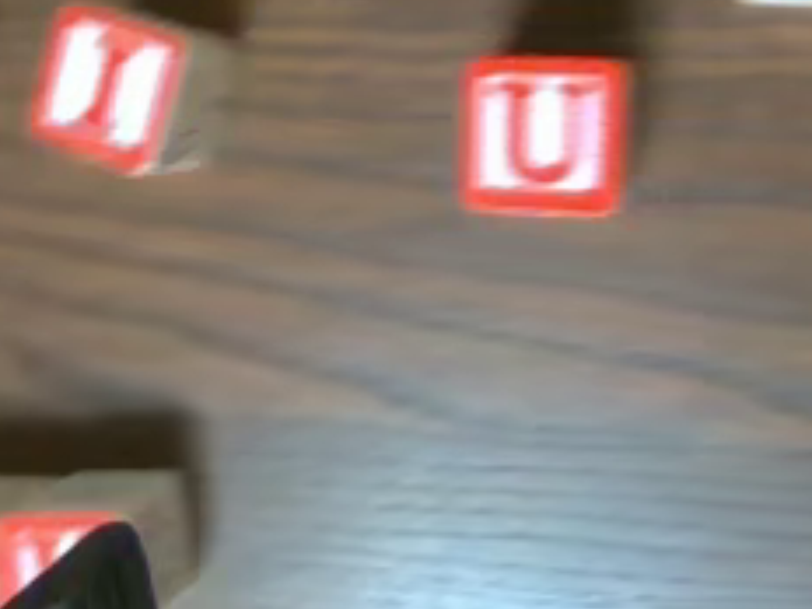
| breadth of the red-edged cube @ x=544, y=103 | 32 mm |
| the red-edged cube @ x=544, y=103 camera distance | 222 mm |
